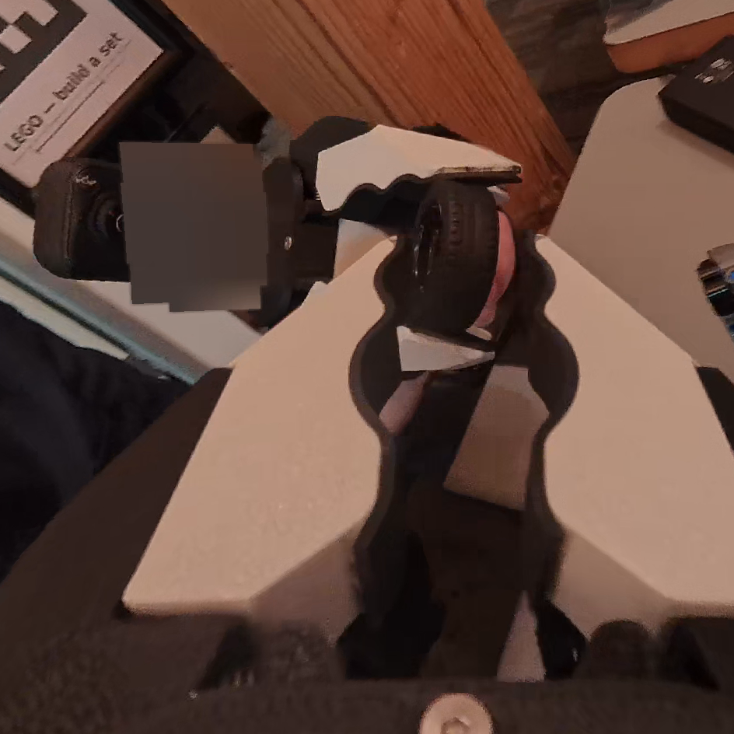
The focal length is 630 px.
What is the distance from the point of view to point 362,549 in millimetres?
73

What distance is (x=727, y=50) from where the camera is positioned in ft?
1.29

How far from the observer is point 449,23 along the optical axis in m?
0.54

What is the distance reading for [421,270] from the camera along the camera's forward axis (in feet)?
0.53

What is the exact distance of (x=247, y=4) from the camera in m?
0.50

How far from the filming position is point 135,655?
0.07 meters

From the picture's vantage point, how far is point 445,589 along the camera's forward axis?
13.53 inches

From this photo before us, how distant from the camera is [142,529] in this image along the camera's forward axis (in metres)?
0.08

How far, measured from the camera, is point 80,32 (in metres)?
0.65
